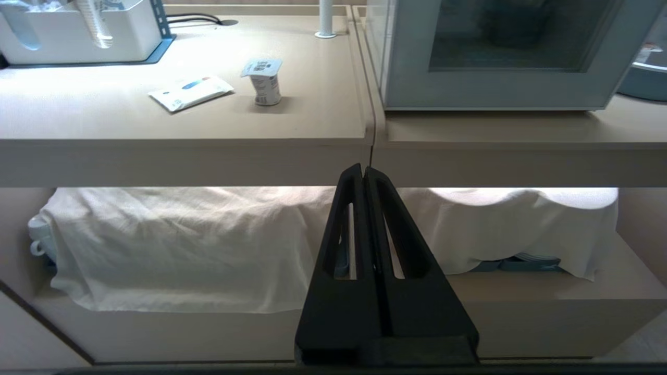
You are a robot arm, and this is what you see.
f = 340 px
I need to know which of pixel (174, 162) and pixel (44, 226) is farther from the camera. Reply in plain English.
In this photo, of pixel (174, 162) and pixel (44, 226), the more distant one is pixel (44, 226).
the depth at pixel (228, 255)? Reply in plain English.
The camera is separated from pixel (228, 255) by 83.3 centimeters.
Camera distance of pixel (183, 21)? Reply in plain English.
In this image, the depth of pixel (183, 21) is roughly 94.6 centimeters.
